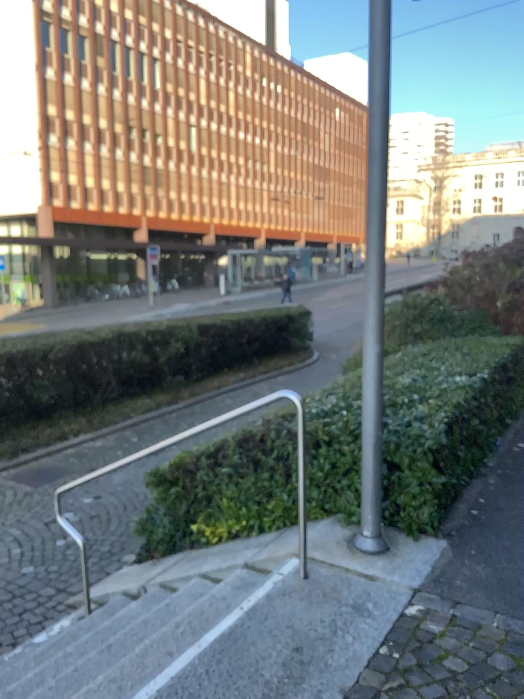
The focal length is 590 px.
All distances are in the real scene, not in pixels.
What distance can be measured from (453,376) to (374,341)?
1.81 m

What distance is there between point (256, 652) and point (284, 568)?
2.16 ft

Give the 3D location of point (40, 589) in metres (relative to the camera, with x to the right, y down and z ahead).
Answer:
(-1.70, 1.91, 4.53)

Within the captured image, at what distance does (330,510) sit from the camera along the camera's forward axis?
149 inches

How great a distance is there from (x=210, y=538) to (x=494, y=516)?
198 centimetres

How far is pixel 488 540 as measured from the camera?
135 inches

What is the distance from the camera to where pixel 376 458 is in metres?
3.35

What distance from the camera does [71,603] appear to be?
4.50 meters

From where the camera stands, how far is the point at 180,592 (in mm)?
3480

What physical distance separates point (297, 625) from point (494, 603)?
0.95 meters

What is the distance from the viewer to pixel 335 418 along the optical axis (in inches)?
156

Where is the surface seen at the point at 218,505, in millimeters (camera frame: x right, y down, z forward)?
(-312, 1198, 4312)

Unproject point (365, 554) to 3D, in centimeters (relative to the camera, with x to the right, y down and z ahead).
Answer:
(59, 119, 330)

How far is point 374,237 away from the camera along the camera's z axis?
320 cm

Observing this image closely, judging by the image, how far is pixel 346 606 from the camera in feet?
9.16

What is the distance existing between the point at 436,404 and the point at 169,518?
225cm

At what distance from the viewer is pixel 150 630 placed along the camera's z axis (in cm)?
299

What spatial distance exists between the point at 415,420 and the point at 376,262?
51.5 inches
